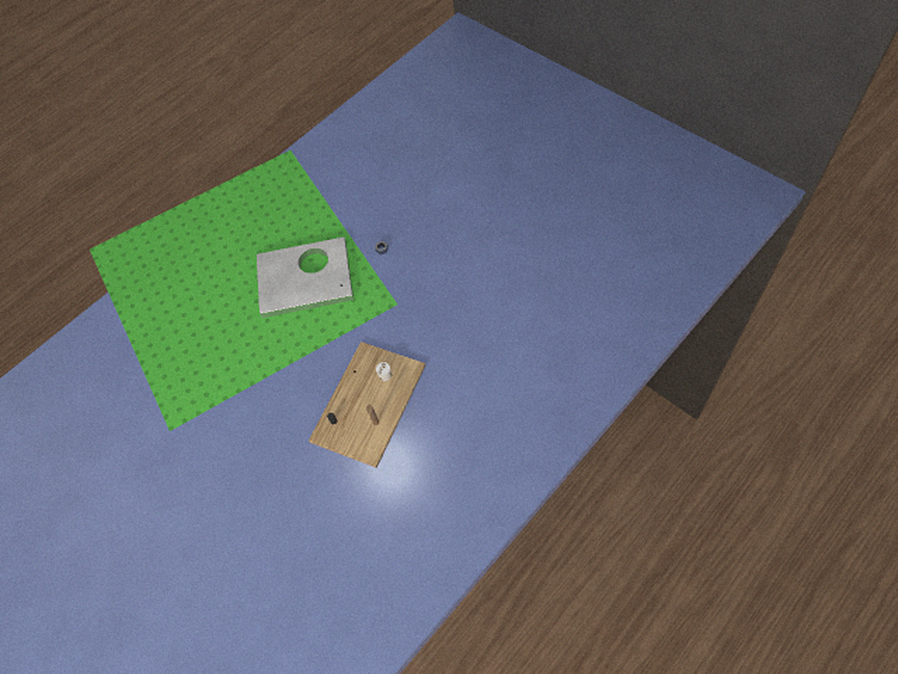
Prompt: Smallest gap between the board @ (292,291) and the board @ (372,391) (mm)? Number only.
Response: 84

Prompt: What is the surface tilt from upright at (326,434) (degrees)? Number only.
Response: 90

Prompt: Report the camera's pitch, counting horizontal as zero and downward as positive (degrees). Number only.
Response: 60

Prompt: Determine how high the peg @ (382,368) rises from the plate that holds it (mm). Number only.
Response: 21

